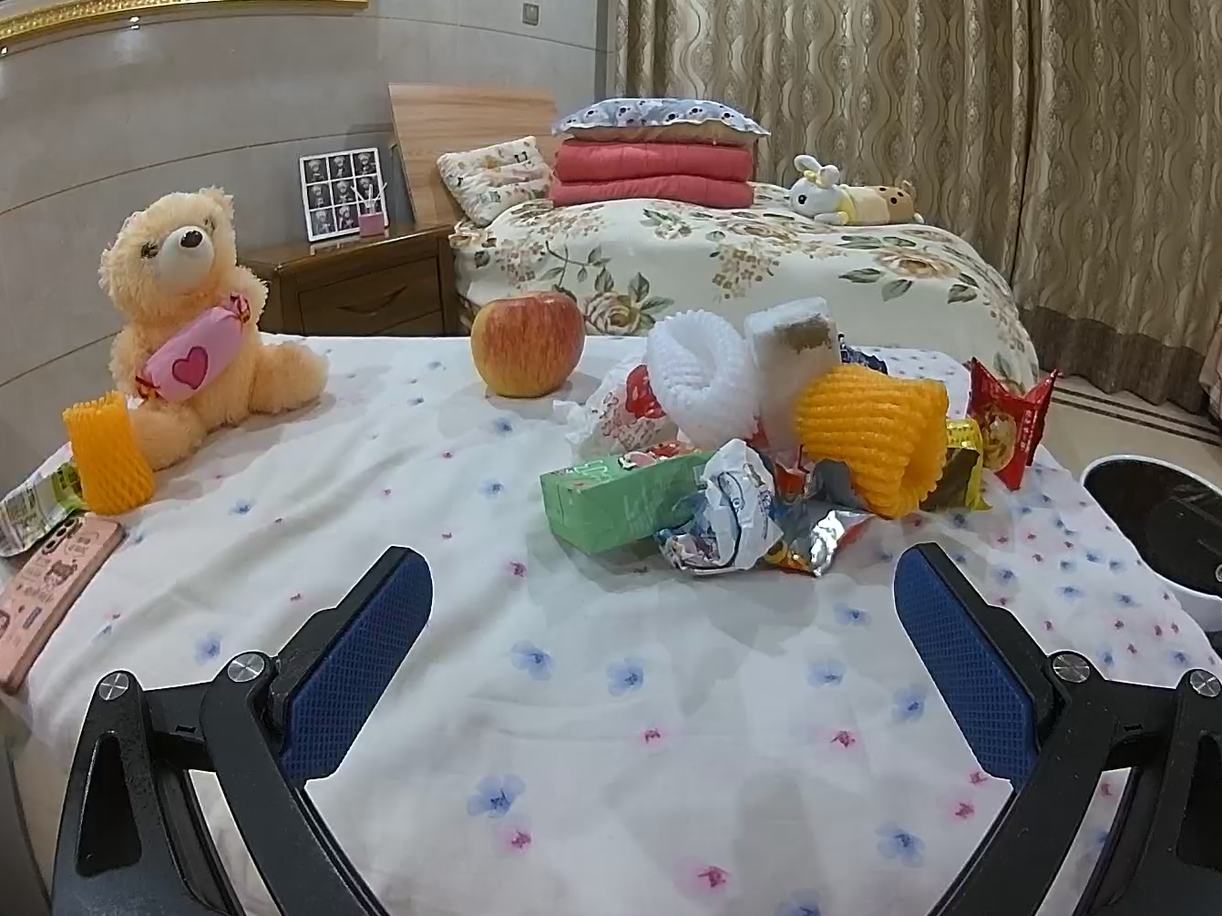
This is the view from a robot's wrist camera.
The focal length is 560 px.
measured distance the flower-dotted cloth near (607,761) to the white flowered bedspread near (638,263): 115.3 centimetres.
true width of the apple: 8.8 centimetres.
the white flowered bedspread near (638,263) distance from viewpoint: 124.2 centimetres.
